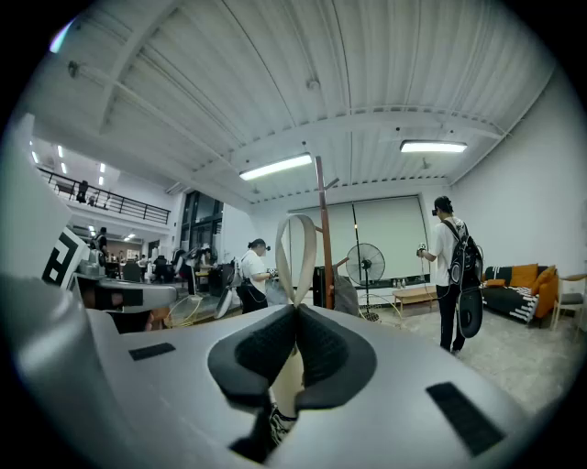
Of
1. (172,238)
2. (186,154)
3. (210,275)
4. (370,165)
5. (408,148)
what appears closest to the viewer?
(408,148)

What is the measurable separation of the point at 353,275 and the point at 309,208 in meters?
2.50

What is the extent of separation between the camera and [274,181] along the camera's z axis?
3.58 m

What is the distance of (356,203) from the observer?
13.131ft

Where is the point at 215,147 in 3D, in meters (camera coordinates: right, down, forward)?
(-1.525, -1.708, 2.155)

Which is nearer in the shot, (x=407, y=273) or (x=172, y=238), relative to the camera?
(x=407, y=273)

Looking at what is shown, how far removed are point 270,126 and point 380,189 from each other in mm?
3374

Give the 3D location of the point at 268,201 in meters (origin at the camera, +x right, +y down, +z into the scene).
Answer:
(-0.950, -1.250, 4.717)

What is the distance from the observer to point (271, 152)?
2.44 metres

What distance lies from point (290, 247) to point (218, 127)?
12.046 feet

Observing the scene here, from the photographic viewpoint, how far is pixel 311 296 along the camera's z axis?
408.1 cm

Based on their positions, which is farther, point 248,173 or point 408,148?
point 248,173

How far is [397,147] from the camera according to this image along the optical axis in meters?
2.16

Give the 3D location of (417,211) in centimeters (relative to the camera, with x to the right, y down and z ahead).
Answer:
(368.6, -80.6, 336.9)

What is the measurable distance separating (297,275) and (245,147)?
372.8 centimetres

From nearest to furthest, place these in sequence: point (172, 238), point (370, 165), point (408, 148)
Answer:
point (408, 148) < point (370, 165) < point (172, 238)

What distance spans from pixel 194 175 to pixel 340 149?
130.52 inches

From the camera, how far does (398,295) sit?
2418 millimetres

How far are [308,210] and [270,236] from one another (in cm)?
155.3

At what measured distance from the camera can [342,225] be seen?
407.0 cm

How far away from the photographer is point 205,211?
6.45 metres

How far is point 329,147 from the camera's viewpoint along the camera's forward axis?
238.1 centimetres

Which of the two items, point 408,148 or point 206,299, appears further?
point 206,299
